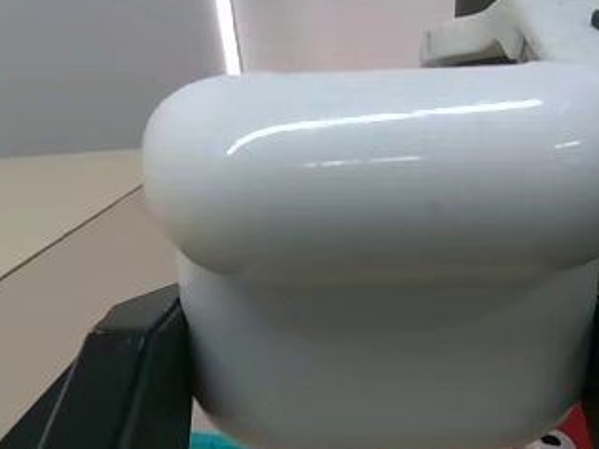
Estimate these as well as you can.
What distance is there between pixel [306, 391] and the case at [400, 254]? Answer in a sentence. It's about 0.024 meters.
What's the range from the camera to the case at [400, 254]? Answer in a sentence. I'd say 0.073 meters.
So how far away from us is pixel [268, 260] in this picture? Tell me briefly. Approximately 0.075 meters.
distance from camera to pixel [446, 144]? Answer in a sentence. It's 0.070 meters away.
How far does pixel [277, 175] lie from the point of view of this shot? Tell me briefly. About 0.071 meters.
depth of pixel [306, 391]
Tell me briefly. About 0.088 meters.
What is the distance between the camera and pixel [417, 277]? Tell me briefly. Roughly 0.077 meters from the viewpoint.
